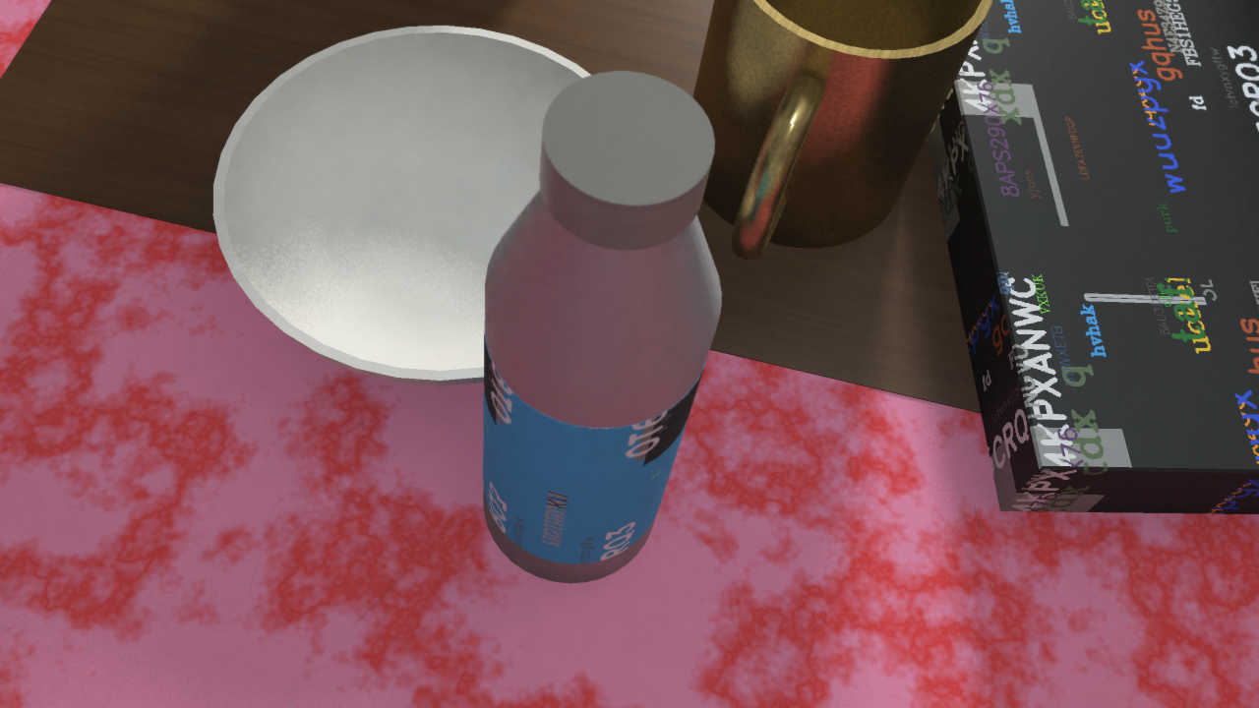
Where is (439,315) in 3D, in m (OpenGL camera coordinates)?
(-0.057, 0.012, -0.368)

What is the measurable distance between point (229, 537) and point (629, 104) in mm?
184

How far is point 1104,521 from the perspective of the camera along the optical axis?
361 millimetres

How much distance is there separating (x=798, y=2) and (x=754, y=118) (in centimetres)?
6.8

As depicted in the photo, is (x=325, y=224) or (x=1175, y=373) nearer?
(x=1175, y=373)

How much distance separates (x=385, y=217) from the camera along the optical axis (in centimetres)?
38.3

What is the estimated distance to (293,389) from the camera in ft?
1.164

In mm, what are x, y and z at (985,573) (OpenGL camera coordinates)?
(101, -63, -349)

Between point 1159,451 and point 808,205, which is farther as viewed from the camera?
point 808,205

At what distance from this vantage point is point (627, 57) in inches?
17.08

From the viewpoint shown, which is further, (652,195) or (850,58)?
(850,58)

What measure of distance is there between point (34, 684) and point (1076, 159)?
0.336 metres

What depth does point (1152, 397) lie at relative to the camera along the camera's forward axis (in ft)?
1.142

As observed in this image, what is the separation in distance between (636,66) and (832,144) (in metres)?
0.104

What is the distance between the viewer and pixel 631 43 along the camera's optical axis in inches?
17.23

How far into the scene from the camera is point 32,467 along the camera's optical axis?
1.098ft

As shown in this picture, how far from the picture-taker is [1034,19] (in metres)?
0.422

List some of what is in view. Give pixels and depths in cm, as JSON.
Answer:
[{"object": "bowl", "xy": [387, 194], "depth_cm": 38.8}]
